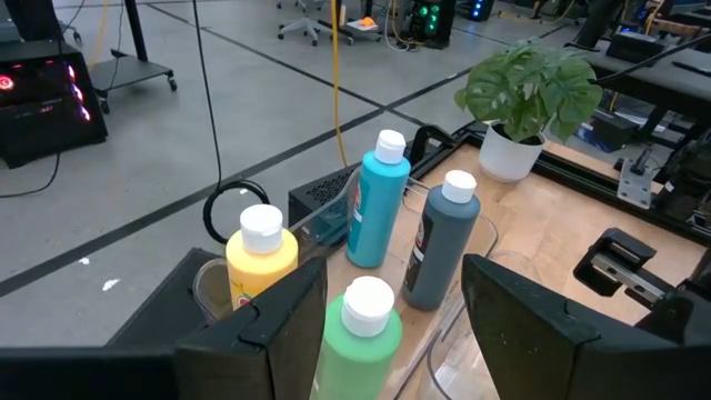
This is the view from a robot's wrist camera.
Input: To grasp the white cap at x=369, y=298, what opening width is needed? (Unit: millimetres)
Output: 26 mm.
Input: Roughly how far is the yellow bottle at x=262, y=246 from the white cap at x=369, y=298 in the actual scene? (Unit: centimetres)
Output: 8.3 cm.
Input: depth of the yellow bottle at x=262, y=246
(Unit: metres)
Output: 0.237 m.
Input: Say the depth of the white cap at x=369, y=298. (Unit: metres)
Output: 0.198 m.
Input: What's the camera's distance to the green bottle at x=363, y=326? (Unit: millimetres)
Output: 199 mm.
